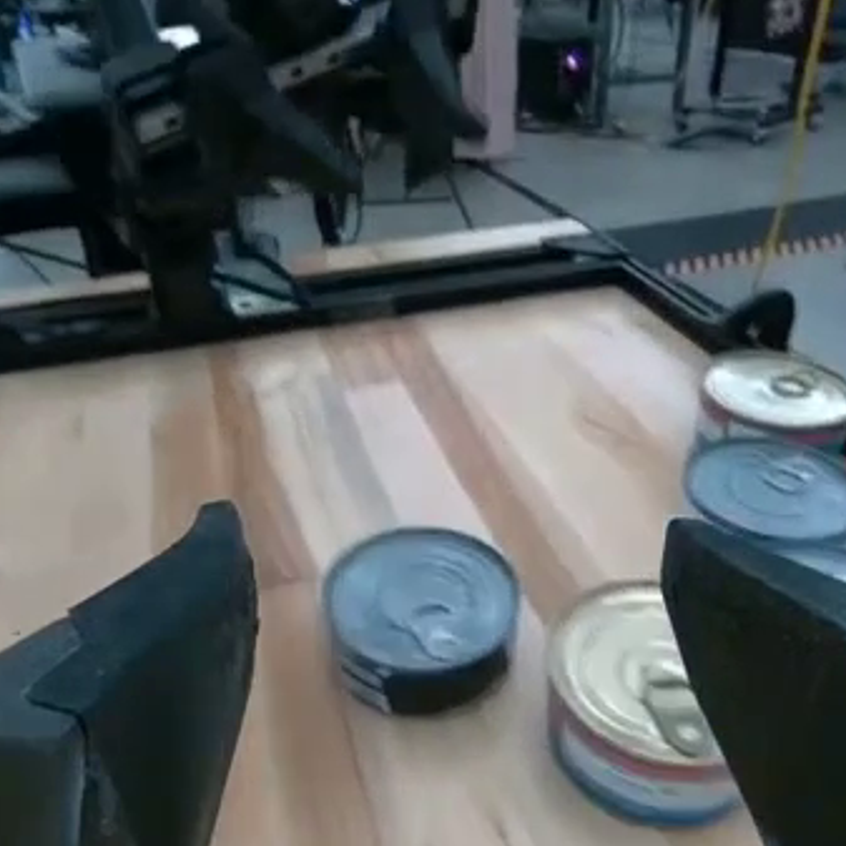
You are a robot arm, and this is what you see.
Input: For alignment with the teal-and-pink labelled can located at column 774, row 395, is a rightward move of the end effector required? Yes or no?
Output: Yes
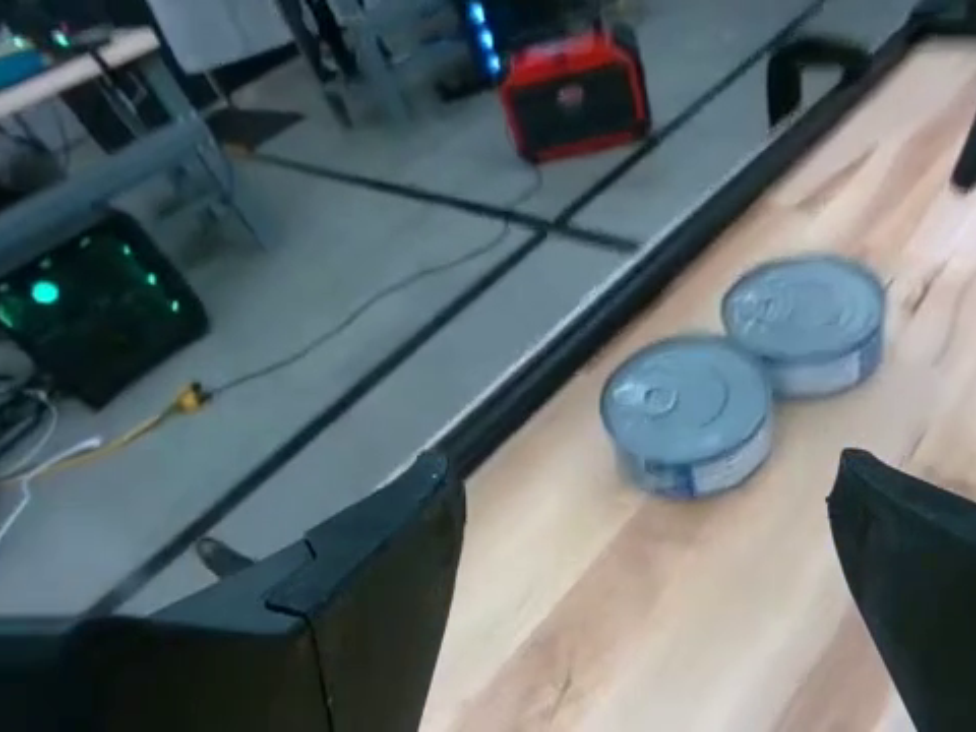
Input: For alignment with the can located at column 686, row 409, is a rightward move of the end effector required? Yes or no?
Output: Yes
